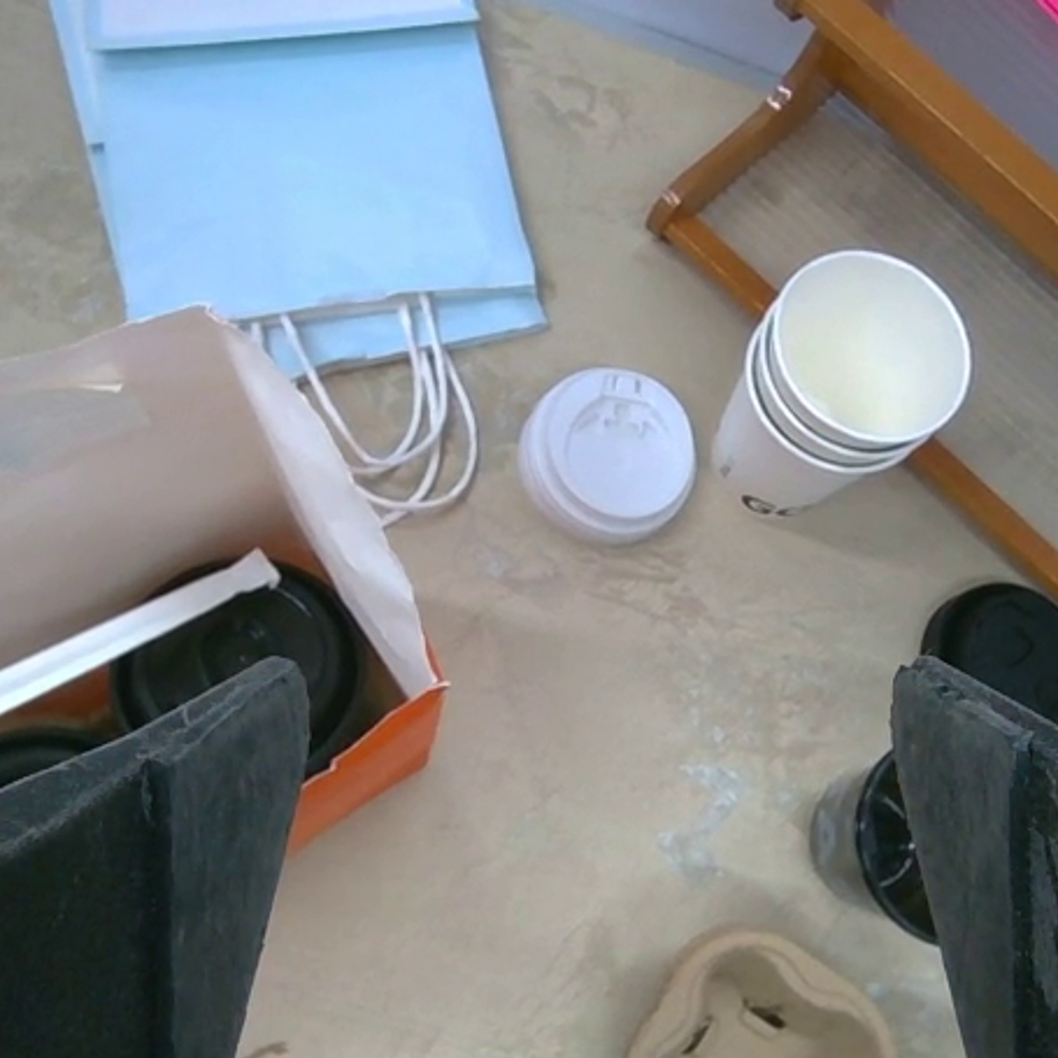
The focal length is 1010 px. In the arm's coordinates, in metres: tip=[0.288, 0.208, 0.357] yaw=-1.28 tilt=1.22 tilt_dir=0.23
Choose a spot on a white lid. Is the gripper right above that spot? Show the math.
White lid: pixel (615, 440)
Where the gripper would land: (486, 834)
Offset right in the picture ≈ 0.056 m
Offset up in the picture ≈ 0.190 m
Picture right, in the arm's axes = (cos(yaw), sin(yaw)) = (cos(-1.28), sin(-1.28)) = (0.287, -0.958)
Picture up, in the arm's axes = (-sin(yaw), cos(yaw)) = (0.958, 0.287)
Move = offset right × picture right + offset up × picture up = 0.056 × (0.287, -0.958) + 0.190 × (0.958, 0.287) = (0.198, 0.001) m
New position = tip + move = (0.288, 0.208) + (0.198, 0.001) = (0.486, 0.209) m
Distance to move = √(0.198² + 0.001²) = 0.198 m
Lined up (within 0.02 m)? 0.198 ≥ 0.02, so no
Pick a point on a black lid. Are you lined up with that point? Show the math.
Black lid: pixel (998, 638)
Where the gripper would land: (486, 834)
Offset right in the picture ≈ 0.259 m
Offset up in the picture ≈ 0.098 m
Picture right, in the arm's axes = (cos(yaw), sin(yaw)) = (cos(-1.28), sin(-1.28)) = (0.287, -0.958)
Picture up, in the arm's axes = (-sin(yaw), cos(yaw)) = (0.958, 0.287)
Move = offset right × picture right + offset up × picture up = 0.259 × (0.287, -0.958) + 0.098 × (0.958, 0.287) = (0.168, -0.220) m
New position = tip + move = (0.288, 0.208) + (0.168, -0.220) = (0.456, -0.012) m
Distance to move = √(0.168² + (-0.220)²) = 0.277 m
Lined up (within 0.02 m)? 0.277 ≥ 0.02, so no
